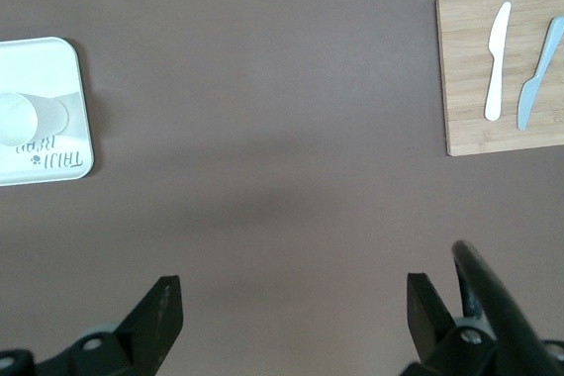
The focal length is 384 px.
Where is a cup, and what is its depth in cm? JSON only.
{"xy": [31, 116], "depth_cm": 52.8}
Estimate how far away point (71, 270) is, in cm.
62.2
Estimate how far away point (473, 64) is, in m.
0.564
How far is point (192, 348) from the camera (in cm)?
63.5
